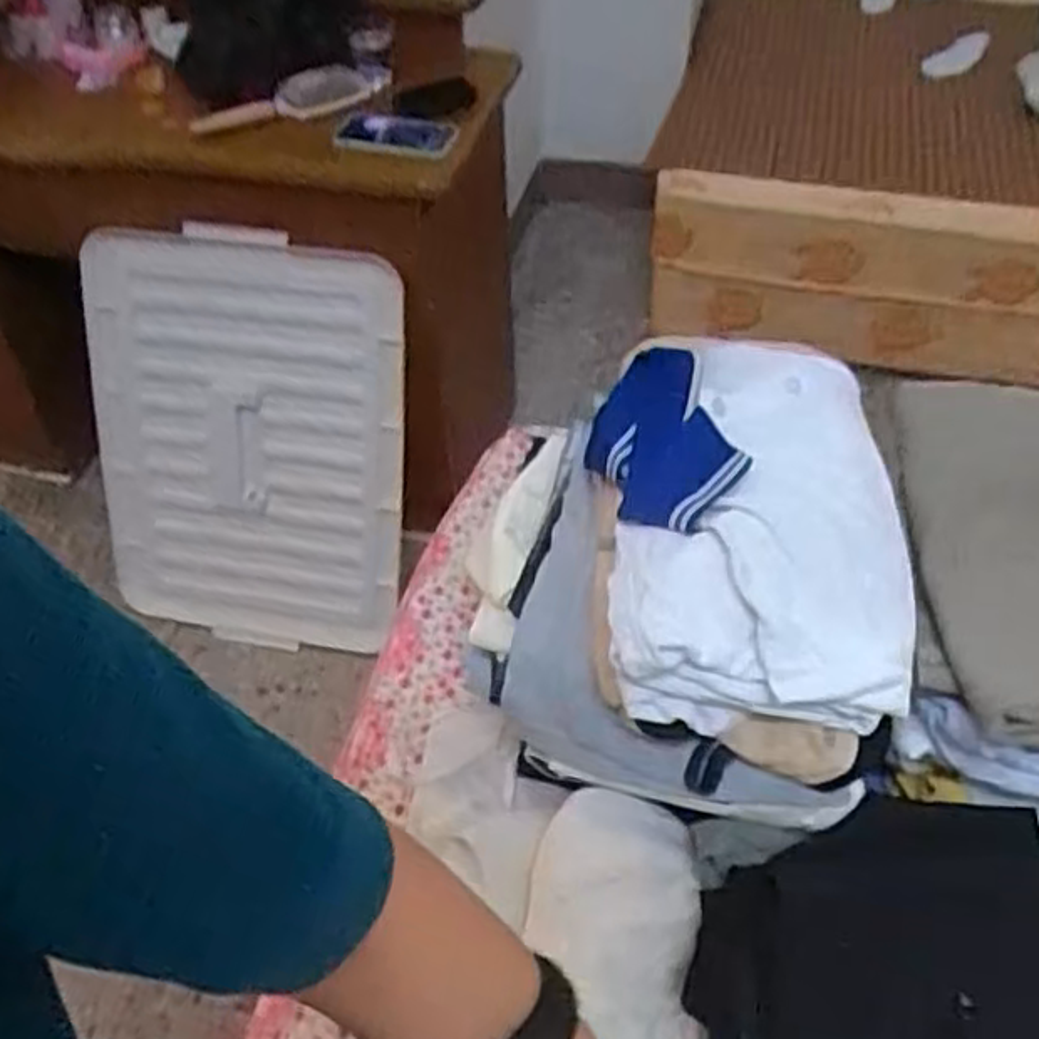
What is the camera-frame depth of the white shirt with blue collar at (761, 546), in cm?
64.2
